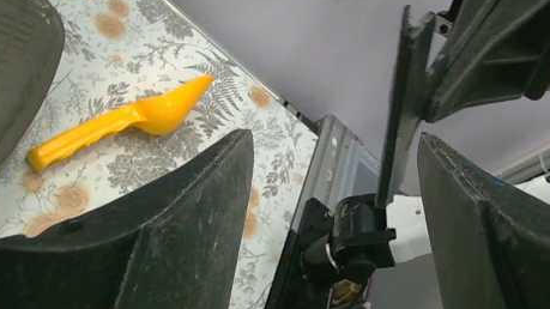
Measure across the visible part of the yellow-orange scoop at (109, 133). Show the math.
Physical size ≈ 18.7 cm
Edge pixels: (30, 164), (198, 99)
Apparent size = √((198 - 30)² + (164 - 99)²) = 180 px
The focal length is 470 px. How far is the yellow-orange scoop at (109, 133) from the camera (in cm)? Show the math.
Distance from the camera = focal length · physical size / apparent size = 470 · 18.7 / 180 = 48.8 cm
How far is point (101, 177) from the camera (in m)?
0.487
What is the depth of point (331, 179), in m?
0.758
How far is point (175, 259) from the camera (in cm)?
8.2
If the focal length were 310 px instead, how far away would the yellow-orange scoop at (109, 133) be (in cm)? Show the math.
Distance from the camera = focal length · physical size / apparent size = 310 · 18.7 / 180 = 32.2 cm
